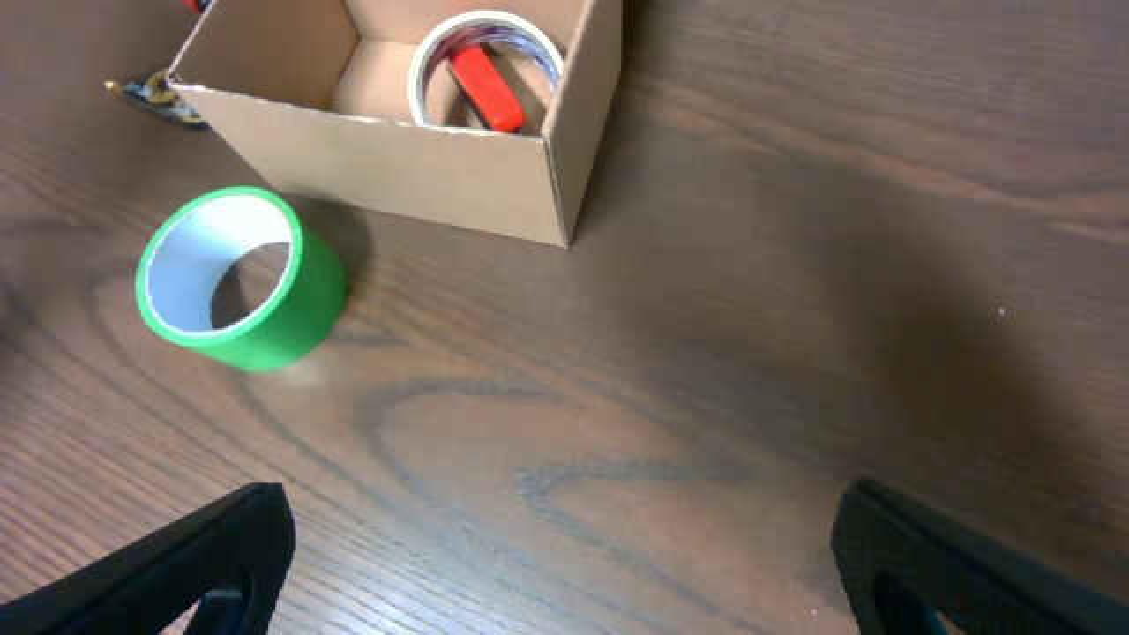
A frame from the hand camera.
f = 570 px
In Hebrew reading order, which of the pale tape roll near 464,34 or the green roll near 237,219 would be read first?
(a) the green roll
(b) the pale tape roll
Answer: b
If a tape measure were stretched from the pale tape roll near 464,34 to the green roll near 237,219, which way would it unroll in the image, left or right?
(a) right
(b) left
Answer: b
